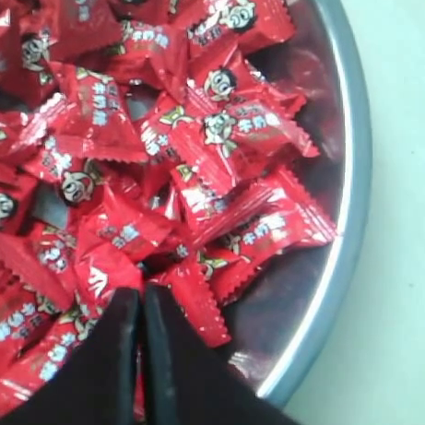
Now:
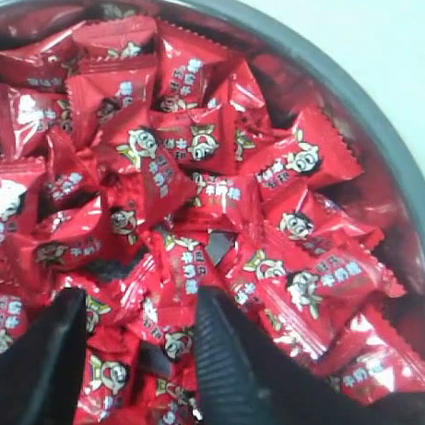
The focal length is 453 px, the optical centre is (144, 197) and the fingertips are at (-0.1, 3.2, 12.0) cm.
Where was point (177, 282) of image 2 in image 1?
[84, 110]
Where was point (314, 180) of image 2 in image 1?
[246, 38]
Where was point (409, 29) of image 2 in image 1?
out of view
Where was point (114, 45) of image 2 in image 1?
out of view
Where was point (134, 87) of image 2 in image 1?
out of view
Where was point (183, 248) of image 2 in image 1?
[97, 79]
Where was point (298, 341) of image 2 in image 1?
[204, 190]
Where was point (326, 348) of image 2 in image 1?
[232, 188]
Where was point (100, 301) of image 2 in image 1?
out of view
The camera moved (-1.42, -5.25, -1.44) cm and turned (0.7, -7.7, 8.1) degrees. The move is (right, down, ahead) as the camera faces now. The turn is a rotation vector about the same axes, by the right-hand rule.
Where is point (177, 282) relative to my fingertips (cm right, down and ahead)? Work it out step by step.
Same point in image 1: (84, 110)
Lens distortion: small
With the camera's turn undone = (84, 110) rotated by (-0.7, 7.7, -8.1) degrees = (134, 122)
Parallax in y = 122 − 282 = -160 px
Pixels from centre = 122 − 197 = -75 px
Depth = (focal length × move down − pixels from centre × move ahead) / parallax = (453 × (-5.25) − (-75) × (-1.44)) / (-160) = (-2378.25 − 108) / (-160) = -2486.25 / (-160) = 15.5 cm
Right of the camera = (x − centre x) × depth / focal length = (177 − 144) × 15.5 / 453 = 1.1 cm
Down from the camera = (y − centre y) × depth / focal length = (282 − 197) × 15.5 / 453 = 2.9 cm
Offset = (right, down, depth) − fingertips = (1.1, 2.9, 15.5) − (-0.1, 3.2, 12.0) = (1.2, -0.3, 3.5) cm
Would closing now pinch that exact spot? no
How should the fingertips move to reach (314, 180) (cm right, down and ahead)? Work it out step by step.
Same point in image 1: (246, 38)
Lens distortion: small
With the camera's turn undone = (246, 38) rotated by (-0.7, 7.7, -8.1) degrees = (287, 21)
Parallax in y = 21 − 180 = -159 px
Pixels from centre = 21 − 197 = -176 px
Depth = (focal length × move down − pixels from centre × move ahead) / parallax = (453 × (-5.25) − (-176) × (-1.44)) / (-159) = (-2378.25 − 253.44) / (-159) = -2631.69 / (-159) = 16.6 cm
Right of the camera = (x − centre x) × depth / focal length = (314 − 144) × 16.6 / 453 = 6.2 cm
Down from the camera = (y − centre y) × depth / focal length = (180 − 197) × 16.6 / 453 = -0.6 cm
Offset = (right, down, depth) − fingertips = (6.2, -0.6, 16.6) − (-0.1, 3.2, 12.0) = (6.3, -3.8, 4.6) cm
Would closing now pinch that exact spot? no
